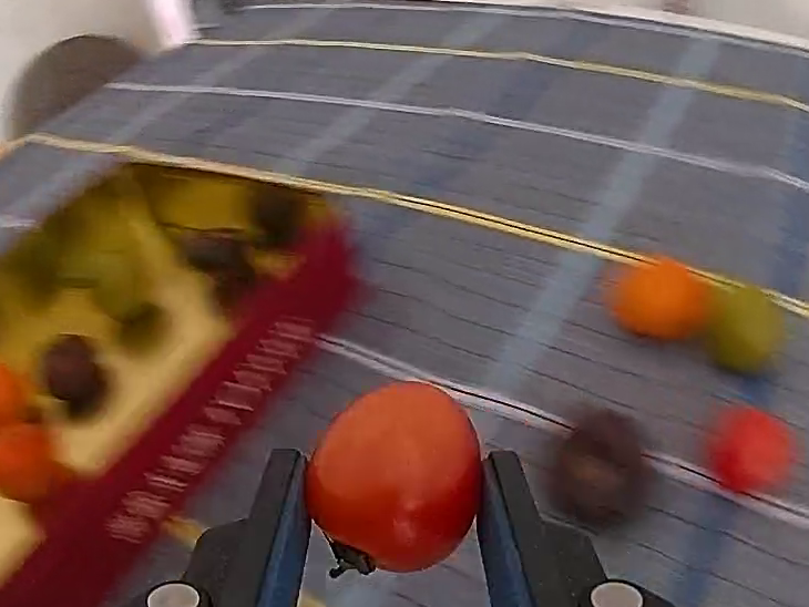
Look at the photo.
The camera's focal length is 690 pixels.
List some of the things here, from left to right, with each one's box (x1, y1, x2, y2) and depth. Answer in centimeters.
- green fruit: [10, 233, 62, 299]; 35.4 cm
- dark purple fruit: [41, 335, 109, 420]; 30.0 cm
- green fruit: [85, 250, 150, 321]; 33.1 cm
- green fruit: [117, 301, 167, 353]; 34.0 cm
- dark purple fruit: [182, 232, 250, 276]; 33.7 cm
- dark purple fruit: [211, 264, 258, 315]; 35.3 cm
- dark purple fruit: [250, 185, 306, 250]; 34.0 cm
- dark purple fruit: [550, 408, 651, 528]; 21.2 cm
- orange fruit: [607, 256, 714, 340]; 26.4 cm
- green fruit: [707, 285, 785, 375]; 24.0 cm

